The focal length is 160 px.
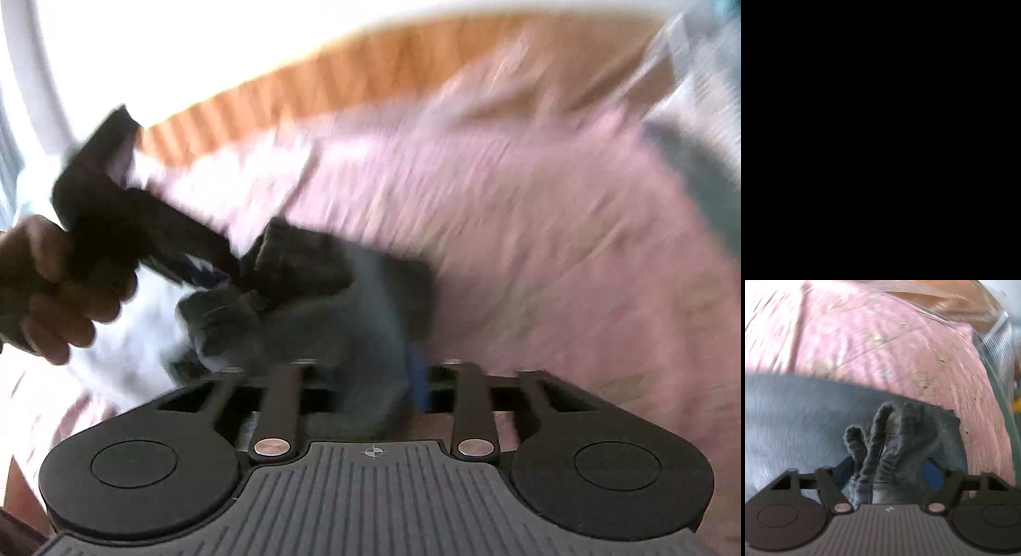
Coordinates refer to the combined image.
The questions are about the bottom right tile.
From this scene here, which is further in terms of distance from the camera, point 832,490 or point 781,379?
point 781,379

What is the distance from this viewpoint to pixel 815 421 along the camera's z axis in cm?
17.5

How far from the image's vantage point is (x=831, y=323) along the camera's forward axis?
252 mm

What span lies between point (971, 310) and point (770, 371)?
2.120ft

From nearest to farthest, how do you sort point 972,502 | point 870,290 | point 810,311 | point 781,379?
point 972,502, point 781,379, point 810,311, point 870,290

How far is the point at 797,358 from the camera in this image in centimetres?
20.3

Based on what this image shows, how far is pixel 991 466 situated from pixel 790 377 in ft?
1.430

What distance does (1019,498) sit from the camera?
4.9cm

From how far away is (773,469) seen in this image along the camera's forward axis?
0.440ft

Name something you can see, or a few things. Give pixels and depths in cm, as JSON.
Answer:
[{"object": "pink patterned bedspread", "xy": [868, 344], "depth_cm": 27.0}, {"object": "grey garment", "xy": [783, 428], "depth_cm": 15.4}]

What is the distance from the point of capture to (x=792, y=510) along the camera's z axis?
0.051 m

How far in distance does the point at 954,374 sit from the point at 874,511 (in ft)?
1.273

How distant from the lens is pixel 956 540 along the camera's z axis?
38 millimetres

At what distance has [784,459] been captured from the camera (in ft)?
0.473

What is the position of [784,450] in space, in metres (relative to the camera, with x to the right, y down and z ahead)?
(-0.108, 0.033, 0.147)

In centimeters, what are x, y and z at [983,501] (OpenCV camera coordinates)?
(4.5, 3.7, 5.4)

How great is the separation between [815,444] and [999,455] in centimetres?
44.1

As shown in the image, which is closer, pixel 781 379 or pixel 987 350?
pixel 781 379
